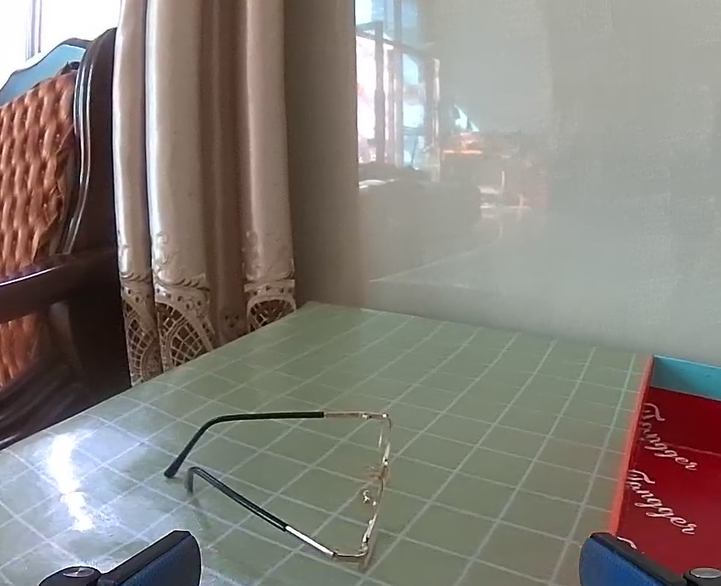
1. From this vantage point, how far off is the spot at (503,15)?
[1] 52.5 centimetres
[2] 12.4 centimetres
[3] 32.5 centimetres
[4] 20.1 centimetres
1
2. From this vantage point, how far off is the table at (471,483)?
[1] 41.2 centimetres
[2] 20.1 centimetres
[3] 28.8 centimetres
3
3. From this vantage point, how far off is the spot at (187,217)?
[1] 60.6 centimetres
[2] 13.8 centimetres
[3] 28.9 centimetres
1
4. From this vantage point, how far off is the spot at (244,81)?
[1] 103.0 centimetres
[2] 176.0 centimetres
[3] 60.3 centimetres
3
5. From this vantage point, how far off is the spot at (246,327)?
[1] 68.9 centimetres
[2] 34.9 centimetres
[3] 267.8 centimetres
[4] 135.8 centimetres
1
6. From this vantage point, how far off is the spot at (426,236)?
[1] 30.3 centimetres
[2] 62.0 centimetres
2
